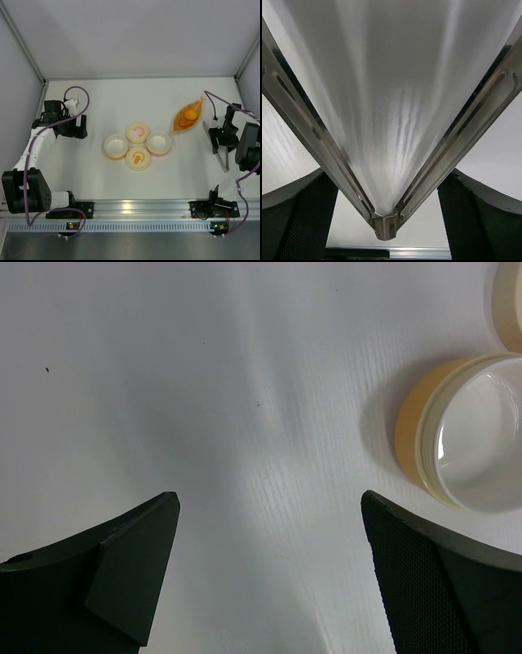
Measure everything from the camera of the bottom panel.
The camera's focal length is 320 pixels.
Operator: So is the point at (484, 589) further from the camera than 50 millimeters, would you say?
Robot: Yes.
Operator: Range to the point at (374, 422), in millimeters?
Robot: I'd say 256 millimeters.
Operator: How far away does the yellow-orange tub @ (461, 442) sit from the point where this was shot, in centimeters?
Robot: Depth: 26.3 centimeters.
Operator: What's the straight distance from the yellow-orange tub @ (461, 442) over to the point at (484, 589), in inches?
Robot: About 9.3 inches.
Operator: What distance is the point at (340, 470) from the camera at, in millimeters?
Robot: Roughly 263 millimeters.
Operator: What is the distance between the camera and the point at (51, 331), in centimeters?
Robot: I'd say 21.6 centimeters.
